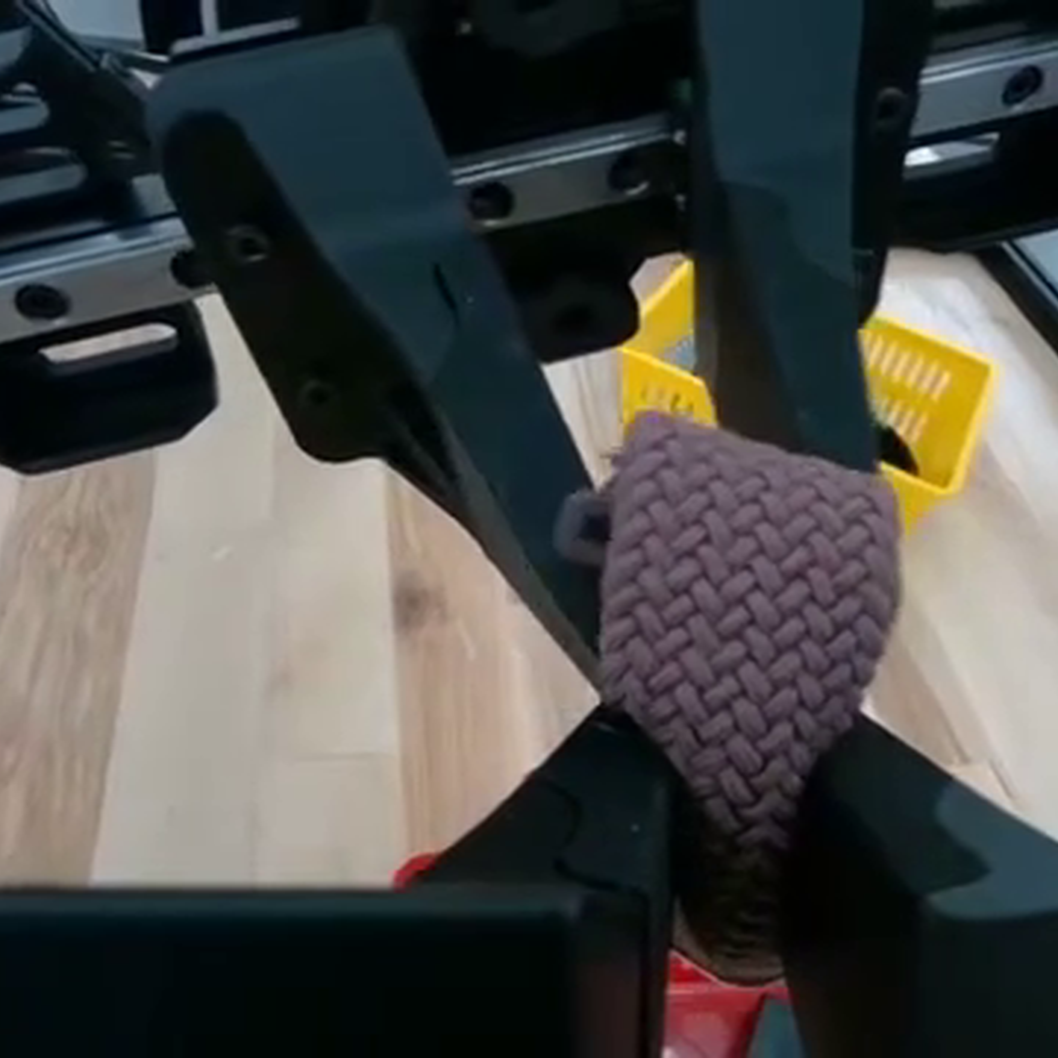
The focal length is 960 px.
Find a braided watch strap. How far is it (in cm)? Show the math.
Position in the image: (750, 556)
Edge pixels: (599, 668), (836, 737)
Size in the image = √((836 − 599)² + (737 − 668)²) = 247 px
Actual size ≈ 2.1 cm
Depth = focal length × actual size / size in the image = 960 × 2.1 / 247 = 8.2 cm
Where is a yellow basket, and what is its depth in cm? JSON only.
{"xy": [933, 380], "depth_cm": 45.1}
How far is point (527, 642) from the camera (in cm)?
35.2
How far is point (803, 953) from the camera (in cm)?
8.2
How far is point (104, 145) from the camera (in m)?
0.123
